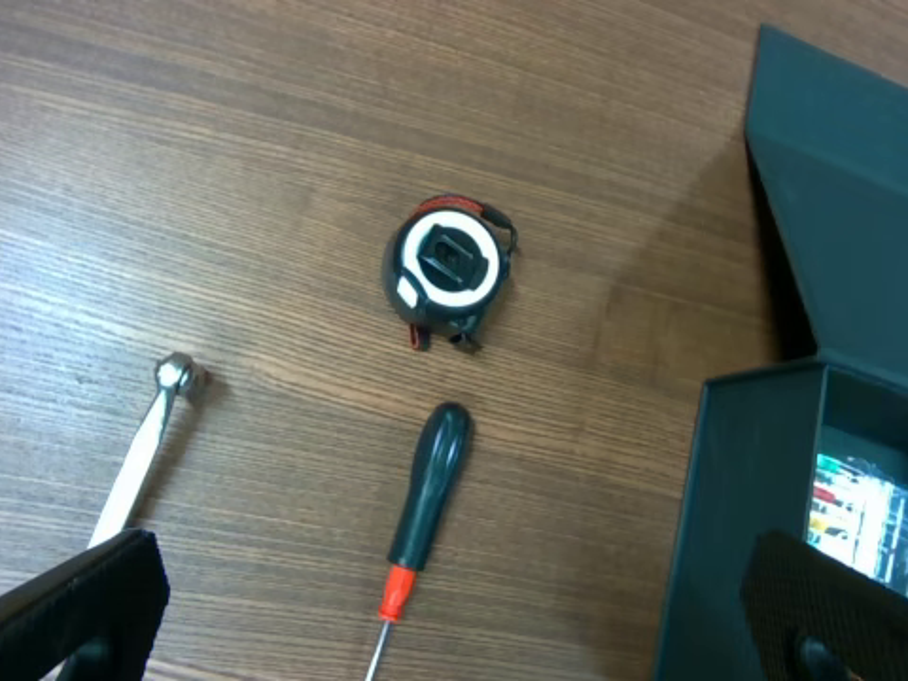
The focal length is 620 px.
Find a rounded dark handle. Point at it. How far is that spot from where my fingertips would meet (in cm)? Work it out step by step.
Where the fingertips would meet: pixel (452, 560), depth: about 9.5 cm
Rounded dark handle: pixel (443, 445), depth: about 27.8 cm
Ahead = object depth - fingertip depth = 27.8 - 9.5 = 18.3 cm
Right of the fingertips: about -0.6 cm
Down from the fingertips: about 1.3 cm
Distance = sqrt(ahead^2 + right^2 + down^2) = sqrt(18.3^2 + (-0.6)^2 + 1.3^2) = 18.4 cm
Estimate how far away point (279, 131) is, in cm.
30.6
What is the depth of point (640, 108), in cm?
35.9
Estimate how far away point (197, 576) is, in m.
0.263
